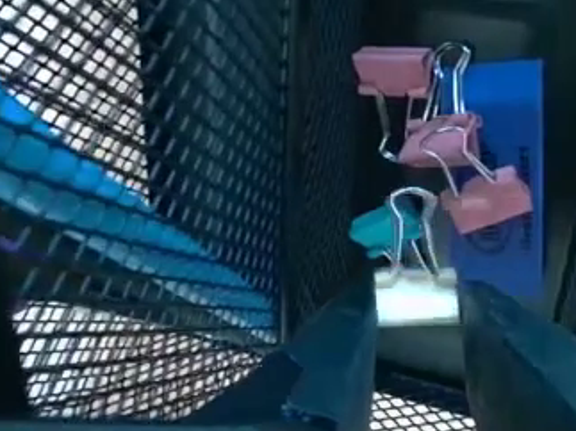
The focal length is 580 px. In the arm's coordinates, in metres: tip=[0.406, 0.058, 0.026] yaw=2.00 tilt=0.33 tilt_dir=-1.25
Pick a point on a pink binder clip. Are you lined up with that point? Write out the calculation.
Pink binder clip: at (493, 200)
Going straight down, the gripper lands at: (434, 258)
Gap right in the image ≈ 0.012 m
Gap up in the image ≈ 0.017 m
Image right, in the arm's axes = (cos(yaw), sin(yaw)) = (cos(2.00), sin(2.00)) = (-0.416, 0.909)
Image up, in the arm's axes = (-sin(yaw), cos(yaw)) = (-0.909, -0.416)
Move = gap right * image right + gap up * image up = 0.012 * (-0.416, 0.909) + 0.017 * (-0.909, -0.416) = (-0.020, 0.004) m
New position = tip + move = (0.406, 0.058) + (-0.020, 0.004) = (0.386, 0.062) m
Length of the move = sqrt((-0.020)^2 + 0.004^2) = 0.02040 m
Lined up (within 0.02 m)? 0.02040 >= 0.02, so no
